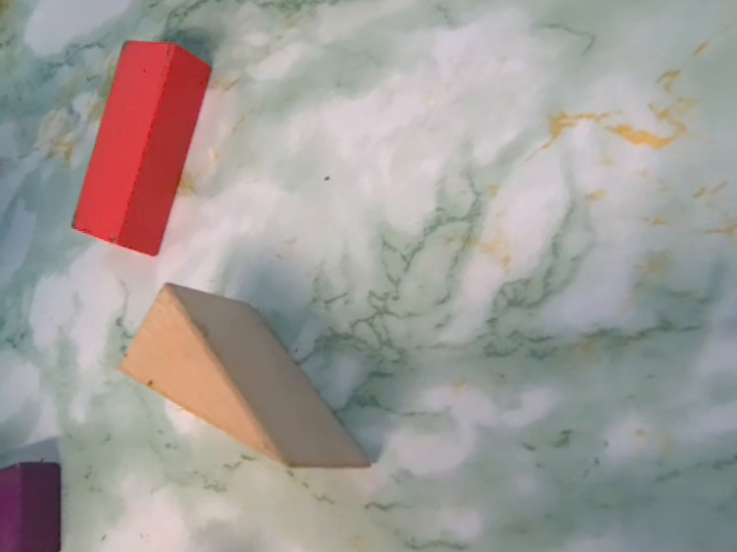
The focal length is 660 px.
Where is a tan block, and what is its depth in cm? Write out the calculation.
Position in the image: (210, 359)
Opposite edges: (147, 316), (350, 436)
Size in the image = √((350 − 147)² + (436 − 316)²) = 236 px
Real size ≈ 5.5 cm
Depth = focal length × real size / size in the image = 660 × 5.5 / 236 = 15.4 cm
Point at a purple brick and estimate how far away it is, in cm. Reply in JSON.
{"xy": [15, 497], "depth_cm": 20.9}
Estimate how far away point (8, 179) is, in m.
0.269
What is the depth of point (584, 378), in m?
0.130
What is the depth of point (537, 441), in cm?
13.3
